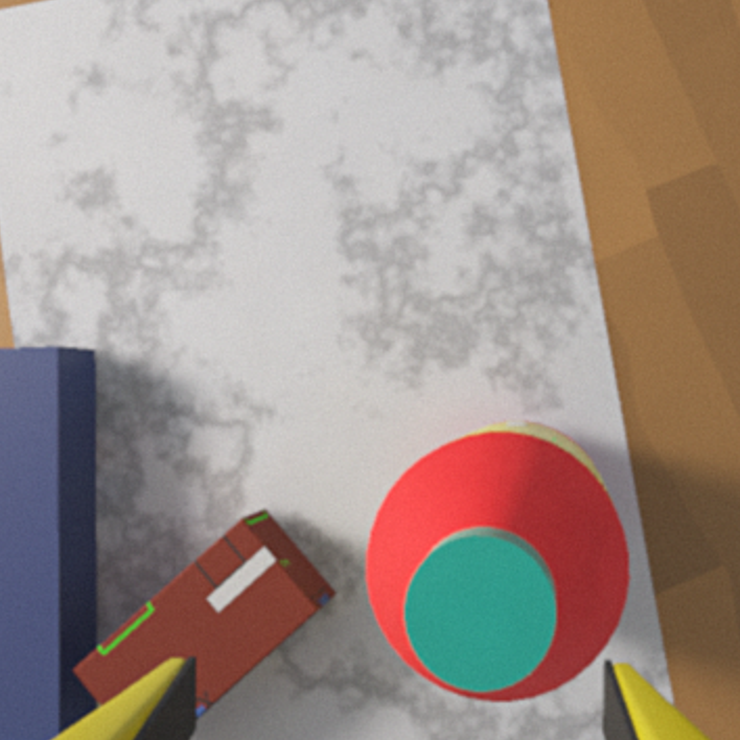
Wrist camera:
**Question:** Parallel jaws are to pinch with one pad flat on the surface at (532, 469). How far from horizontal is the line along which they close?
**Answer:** 29 deg

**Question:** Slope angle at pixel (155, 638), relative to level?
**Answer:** 0 deg

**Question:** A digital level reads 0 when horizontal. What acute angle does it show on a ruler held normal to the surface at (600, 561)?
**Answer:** 29 deg

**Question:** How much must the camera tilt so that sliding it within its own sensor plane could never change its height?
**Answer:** 11 deg

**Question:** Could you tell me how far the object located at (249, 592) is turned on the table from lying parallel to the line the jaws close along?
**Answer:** 42 deg

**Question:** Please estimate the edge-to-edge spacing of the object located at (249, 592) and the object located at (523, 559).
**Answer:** 4.1 cm

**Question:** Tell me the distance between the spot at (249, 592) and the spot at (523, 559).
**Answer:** 18.3 cm

